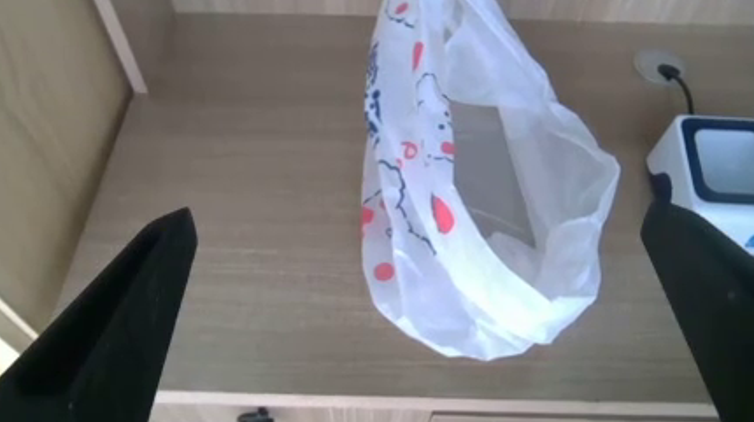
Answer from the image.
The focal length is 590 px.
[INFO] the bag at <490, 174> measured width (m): 0.199
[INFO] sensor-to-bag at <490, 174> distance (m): 0.563
